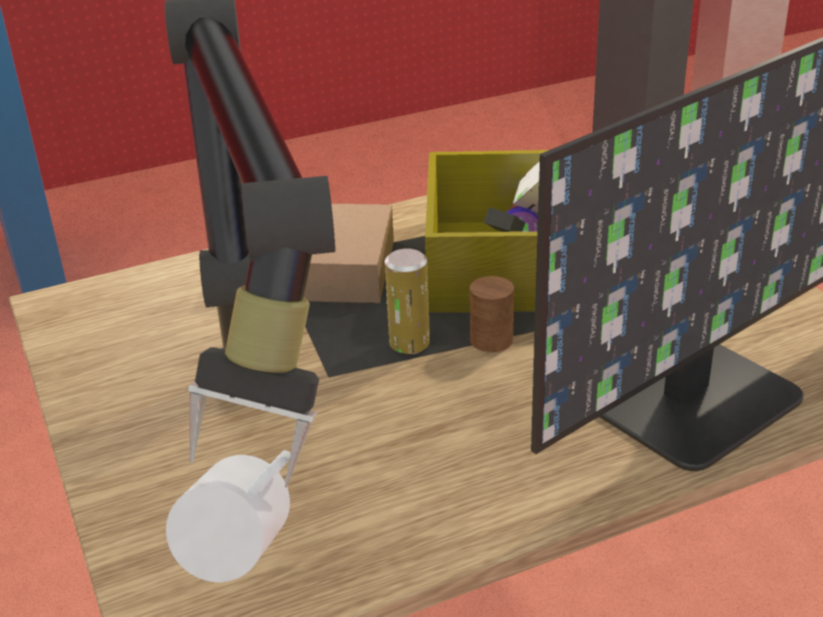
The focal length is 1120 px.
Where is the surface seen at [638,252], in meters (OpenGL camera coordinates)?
(0.230, 0.057, -1.143)

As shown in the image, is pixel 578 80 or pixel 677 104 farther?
pixel 578 80

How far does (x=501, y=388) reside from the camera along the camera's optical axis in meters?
1.404

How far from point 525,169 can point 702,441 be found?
22.59 inches

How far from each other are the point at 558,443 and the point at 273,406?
0.424 meters

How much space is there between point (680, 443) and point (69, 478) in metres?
0.702

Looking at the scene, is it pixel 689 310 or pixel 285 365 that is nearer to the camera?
pixel 285 365

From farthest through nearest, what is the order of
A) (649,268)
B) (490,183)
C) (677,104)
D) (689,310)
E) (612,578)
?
(612,578) → (490,183) → (689,310) → (649,268) → (677,104)

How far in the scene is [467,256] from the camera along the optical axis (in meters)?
1.501

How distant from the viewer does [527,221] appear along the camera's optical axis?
64.43 inches

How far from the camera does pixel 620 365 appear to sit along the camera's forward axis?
121.0 cm

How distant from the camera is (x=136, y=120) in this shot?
385.5cm

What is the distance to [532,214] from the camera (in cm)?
166.4

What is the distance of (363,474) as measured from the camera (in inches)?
50.36

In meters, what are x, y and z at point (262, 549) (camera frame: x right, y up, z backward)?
(-0.133, -0.216, -1.007)

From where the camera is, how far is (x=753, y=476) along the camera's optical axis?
127.5 centimetres

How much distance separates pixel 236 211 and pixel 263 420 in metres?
0.258
